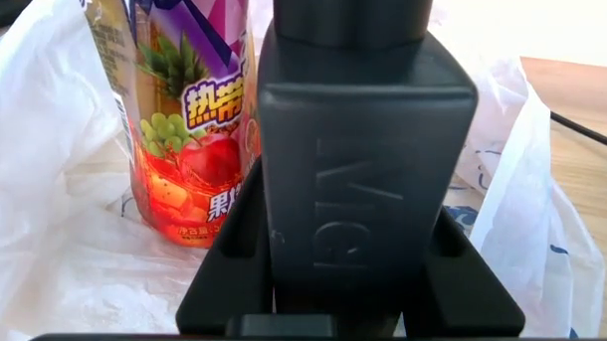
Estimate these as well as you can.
[request] For this image, determine the depth of the surface at (45, 101).
(1) 19 cm (2) 10 cm (3) 14 cm
[reply] 3
[request] How much more remote from the camera is the surface at (540, 53) than the surface at (107, 280)?
(1) 97 cm (2) 49 cm (3) 24 cm
[reply] 3
[request] How far into the scene is the surface at (162, 72), counting from the camera?
(1) 10 cm (2) 14 cm (3) 20 cm
[reply] 1
[request] From this vantage point, how far off is the surface at (131, 244)?
(1) 14 cm (2) 60 cm (3) 125 cm (4) 29 cm
[reply] 1
[request] Is it more than 9 cm from the camera to the surface at (392, 188)?
(1) No (2) Yes
[reply] 1
[request] Range to the surface at (535, 262)?
(1) 11 cm (2) 7 cm
[reply] 1
[request] I'm wondering how far the surface at (107, 280) is from the surface at (45, 101).
(1) 8 cm (2) 1 cm (3) 2 cm (4) 4 cm
[reply] 1
